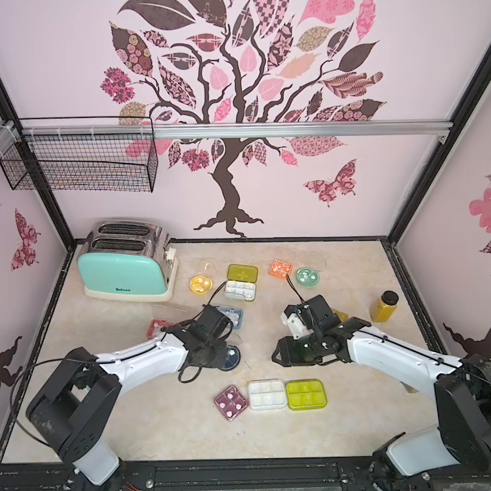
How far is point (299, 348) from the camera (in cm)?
78.1
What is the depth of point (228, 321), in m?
0.742
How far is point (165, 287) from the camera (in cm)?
102.9
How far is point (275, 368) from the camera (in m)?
0.928
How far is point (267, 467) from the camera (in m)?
0.784
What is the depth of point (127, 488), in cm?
73.4
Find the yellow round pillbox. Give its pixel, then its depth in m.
(201, 285), 1.096 m
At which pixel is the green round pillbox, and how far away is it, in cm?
(306, 276), 112.7 cm
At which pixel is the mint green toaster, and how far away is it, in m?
(127, 261), 0.978 m
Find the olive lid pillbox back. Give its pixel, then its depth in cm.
(241, 283), 110.3 cm
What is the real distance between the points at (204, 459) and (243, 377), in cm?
21.6
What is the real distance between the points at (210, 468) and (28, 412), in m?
0.469
